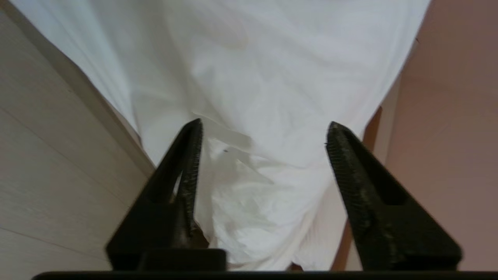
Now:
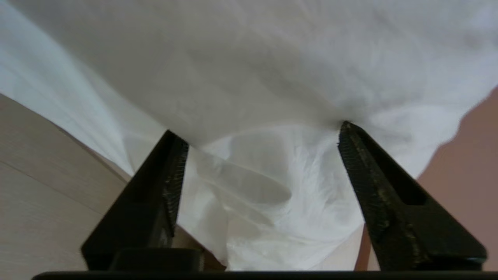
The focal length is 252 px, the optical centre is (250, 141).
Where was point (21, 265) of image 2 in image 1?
[25, 220]
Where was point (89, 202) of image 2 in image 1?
[88, 171]
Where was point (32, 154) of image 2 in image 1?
[42, 118]
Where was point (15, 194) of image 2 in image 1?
[24, 153]
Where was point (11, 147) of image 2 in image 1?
[25, 109]
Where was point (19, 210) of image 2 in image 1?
[27, 168]
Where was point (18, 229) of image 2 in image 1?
[25, 186]
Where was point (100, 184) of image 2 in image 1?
[99, 156]
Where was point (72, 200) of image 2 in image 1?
[73, 167]
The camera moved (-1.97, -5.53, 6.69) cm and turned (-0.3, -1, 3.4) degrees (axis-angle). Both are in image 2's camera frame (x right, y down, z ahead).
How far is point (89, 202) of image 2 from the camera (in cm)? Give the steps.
Same point in image 1: (88, 171)
Lens distortion: small
With the camera's turn undone = (88, 171) rotated by (0.3, 1, -3.4) degrees = (96, 179)
Disparity in y = 179 − 202 = -23 px
Pixels from centre = 179 − 141 = 38 px
Depth = (focal length × move down − pixels from centre × move ahead) ÷ disparity = (252 × (-5.53) − 38 × 6.69) ÷ (-23) = (-1393.56 − 254.22) ÷ (-23) = -1647.78 ÷ (-23) = 71.6 cm
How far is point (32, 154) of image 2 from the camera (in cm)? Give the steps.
Same point in image 1: (42, 118)
Lens distortion: small
With the camera's turn undone = (42, 118) rotated by (0.3, 1, -3.4) degrees = (48, 129)
Disparity in y = 129 − 154 = -25 px
Pixels from centre = 129 − 141 = -12 px
Depth = (focal length × move down − pixels from centre × move ahead) ÷ disparity = (252 × (-5.53) − (-12) × 6.69) ÷ (-25) = (-1393.56 − (-80.28)) ÷ (-25) = -1313.28 ÷ (-25) = 52.5 cm
